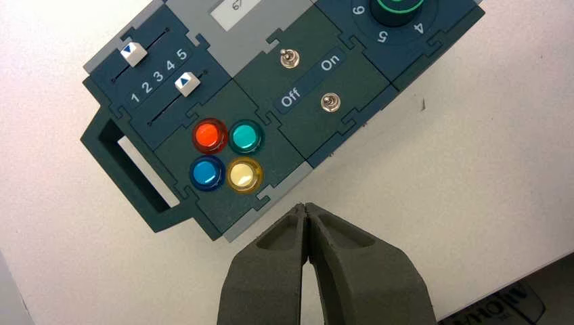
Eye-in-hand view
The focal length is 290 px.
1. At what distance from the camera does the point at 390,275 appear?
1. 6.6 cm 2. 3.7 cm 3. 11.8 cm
1
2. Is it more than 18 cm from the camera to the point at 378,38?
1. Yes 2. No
1
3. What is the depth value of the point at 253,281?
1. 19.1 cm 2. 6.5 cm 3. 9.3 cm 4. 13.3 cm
2
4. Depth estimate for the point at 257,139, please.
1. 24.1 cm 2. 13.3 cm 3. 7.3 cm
1
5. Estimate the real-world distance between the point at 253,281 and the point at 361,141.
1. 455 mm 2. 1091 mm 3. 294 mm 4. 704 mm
3
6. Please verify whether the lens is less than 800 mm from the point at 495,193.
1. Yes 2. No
1
